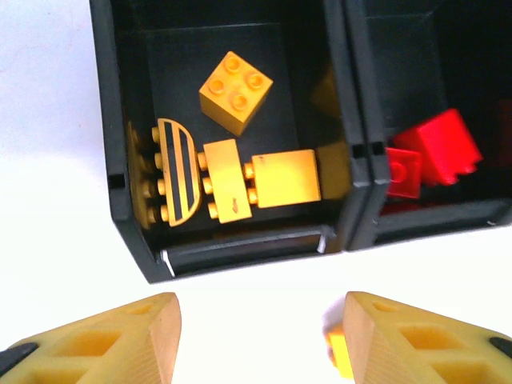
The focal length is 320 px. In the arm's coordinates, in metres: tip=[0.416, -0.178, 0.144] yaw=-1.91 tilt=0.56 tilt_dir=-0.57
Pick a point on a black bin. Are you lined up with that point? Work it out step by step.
Black bin: at (158, 47)
Where the gripper would land: (238, 266)
Offset right in the image ≈ -0.054 m
Offset up in the image ≈ 0.149 m
Image right, in the arm's axes = (cos(yaw), sin(yaw)) = (cos(-1.91), sin(-1.91)) = (-0.333, -0.943)
Image up, in the arm's axes = (-sin(yaw), cos(yaw)) = (0.943, -0.333)
Move = offset right × image right + offset up × image up = -0.054 × (-0.333, -0.943) + 0.149 × (0.943, -0.333) = (0.158, 0.001) m
New position = tip + move = (0.416, -0.178) + (0.158, 0.001) = (0.574, -0.177) m
Distance to move = √(0.158² + 0.001²) = 0.158 m
Lined up (within 0.02 m)? 0.158 ≥ 0.02, so no
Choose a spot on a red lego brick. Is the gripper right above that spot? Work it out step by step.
Red lego brick: at (445, 144)
Where the gripper would land: (238, 266)
Offset right in the image ≈ 0.137 m
Offset up in the image ≈ 0.075 m
Image right, in the arm's axes = (cos(yaw), sin(yaw)) = (cos(-1.91), sin(-1.91)) = (-0.333, -0.943)
Image up, in the arm's axes = (-sin(yaw), cos(yaw)) = (0.943, -0.333)
Move = offset right × image right + offset up × image up = 0.137 × (-0.333, -0.943) + 0.075 × (0.943, -0.333) = (0.025, -0.154) m
New position = tip + move = (0.416, -0.178) + (0.025, -0.154) = (0.441, -0.332) m
Distance to move = √(0.025² + (-0.154)²) = 0.156 m
Lined up (within 0.02 m)? 0.156 ≥ 0.02, so no
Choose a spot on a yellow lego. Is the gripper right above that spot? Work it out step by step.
Yellow lego: at (232, 95)
Where the gripper would land: (238, 266)
Offset right in the image ≈ -0.004 m
Offset up in the image ≈ 0.101 m
Image right, in the arm's axes = (cos(yaw), sin(yaw)) = (cos(-1.91), sin(-1.91)) = (-0.333, -0.943)
Image up, in the arm's axes = (-sin(yaw), cos(yaw)) = (0.943, -0.333)
Move = offset right × image right + offset up × image up = -0.004 × (-0.333, -0.943) + 0.101 × (0.943, -0.333) = (0.097, -0.030) m
New position = tip + move = (0.416, -0.178) + (0.097, -0.030) = (0.513, -0.208) m
Distance to move = √(0.097² + (-0.030)²) = 0.102 m
Lined up (within 0.02 m)? 0.102 ≥ 0.02, so no
